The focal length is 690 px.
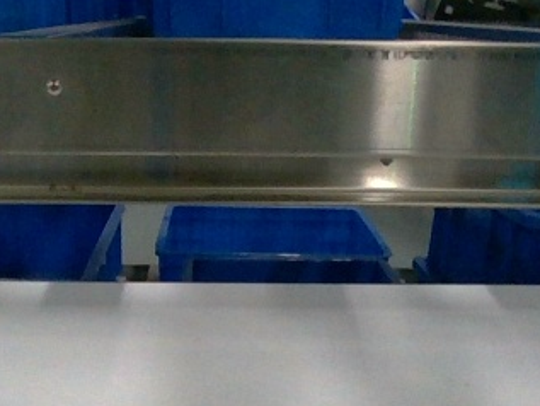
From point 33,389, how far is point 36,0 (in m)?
0.449

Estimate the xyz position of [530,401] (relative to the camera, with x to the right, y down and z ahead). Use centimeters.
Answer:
(15.6, 12.0, 41.6)

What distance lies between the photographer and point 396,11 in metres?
0.915

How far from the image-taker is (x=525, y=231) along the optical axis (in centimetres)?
82.5

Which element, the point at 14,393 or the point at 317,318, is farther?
the point at 317,318

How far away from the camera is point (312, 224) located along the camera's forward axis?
4.860 ft

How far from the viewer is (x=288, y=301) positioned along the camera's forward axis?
0.507 metres

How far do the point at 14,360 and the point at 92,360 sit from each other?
50 mm

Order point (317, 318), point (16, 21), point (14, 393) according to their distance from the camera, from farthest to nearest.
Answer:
point (16, 21) → point (317, 318) → point (14, 393)

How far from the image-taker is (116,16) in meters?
0.964

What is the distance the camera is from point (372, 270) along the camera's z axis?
3.974ft

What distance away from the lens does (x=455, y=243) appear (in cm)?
101.5

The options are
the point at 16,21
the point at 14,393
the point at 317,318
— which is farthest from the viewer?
the point at 16,21

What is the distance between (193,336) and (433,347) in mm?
161

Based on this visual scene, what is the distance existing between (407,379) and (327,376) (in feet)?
0.163

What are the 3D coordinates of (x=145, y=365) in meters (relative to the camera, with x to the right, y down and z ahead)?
(-0.079, 0.103, 0.425)

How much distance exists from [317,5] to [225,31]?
0.121m

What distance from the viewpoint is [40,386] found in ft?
1.310

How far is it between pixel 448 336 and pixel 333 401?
11.2 centimetres

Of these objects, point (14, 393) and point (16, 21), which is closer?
point (14, 393)

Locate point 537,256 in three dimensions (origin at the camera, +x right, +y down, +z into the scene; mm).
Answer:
(312, 65, 834)

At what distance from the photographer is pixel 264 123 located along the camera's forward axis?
17.62 inches
